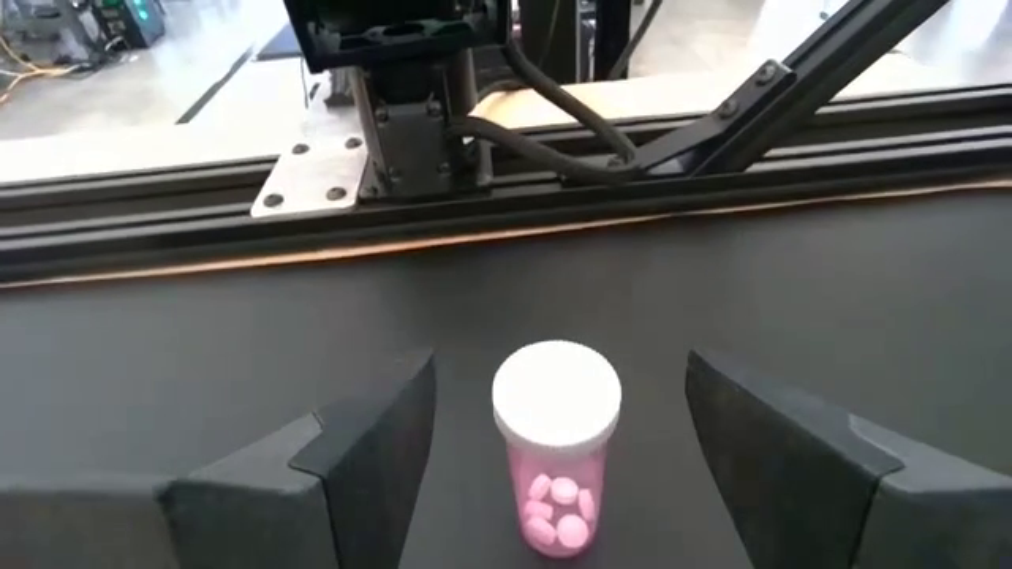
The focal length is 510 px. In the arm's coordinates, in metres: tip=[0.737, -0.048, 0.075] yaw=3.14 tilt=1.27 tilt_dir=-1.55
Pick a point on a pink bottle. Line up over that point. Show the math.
Pink bottle: at (554, 443)
Spot straight below the gripper: (557, 378)
Offset right in the picture ≈ -0.001 m
Offset up in the picture ≈ -0.016 m
Picture right, in the arm's axes = (cos(yaw), sin(yaw)) = (cos(3.14), sin(3.14)) = (-1.000, 0.002)
Picture up, in the arm's axes = (-sin(yaw), cos(yaw)) = (-0.002, -1.000)
Move = offset right × picture right + offset up × picture up = -0.001 × (-1.000, 0.002) + (-0.016) × (-0.002, -1.000) = (0.001, 0.016) m
Goal = tip + move = (0.737, -0.048) + (0.001, 0.016) = (0.738, -0.032) m
Distance to move = √(0.001² + 0.016²) = 0.016 m
Lined up already (within 0.02 m)? 0.016 < 0.02, so yes
